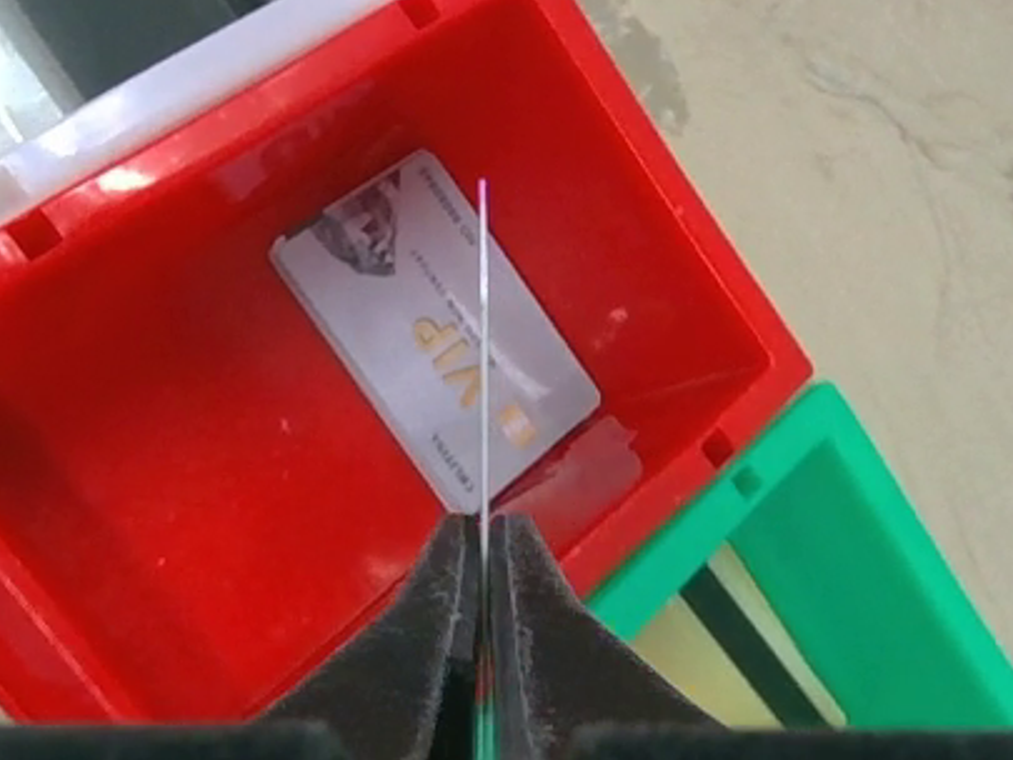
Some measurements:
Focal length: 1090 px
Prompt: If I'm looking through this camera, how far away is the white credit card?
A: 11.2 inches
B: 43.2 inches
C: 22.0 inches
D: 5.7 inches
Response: A

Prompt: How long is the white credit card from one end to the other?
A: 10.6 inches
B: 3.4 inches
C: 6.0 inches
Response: B

